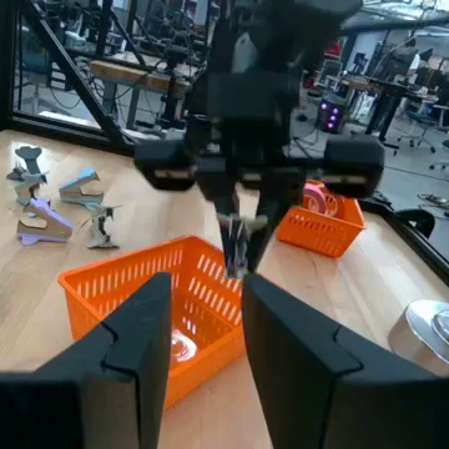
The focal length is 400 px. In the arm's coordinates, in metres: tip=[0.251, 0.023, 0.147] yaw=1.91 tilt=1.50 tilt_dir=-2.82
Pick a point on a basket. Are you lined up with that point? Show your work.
Basket: pixel (181, 347)
Going straight down, the gripper lands: below the image
Error right in the image ≈ 0.028 m
Error up in the image ≈ 0.162 m
Image right, in the arm's axes = (cos(yaw), sin(yaw)) = (cos(1.91), sin(1.91)) = (-0.333, 0.943)
Image up, in the arm's axes = (-sin(yaw), cos(yaw)) = (-0.943, -0.333)
Move = error right × image right + error up × image up = 0.028 × (-0.333, 0.943) + 0.162 × (-0.943, -0.333) = (-0.162, -0.028) m
New position = tip + move = (0.251, 0.023) + (-0.162, -0.028) = (0.089, -0.005) m
Length of the move = √((-0.162)² + (-0.028)²) = 0.164 m
Lined up (within 0.02 m)? 0.164 ≥ 0.02, so no
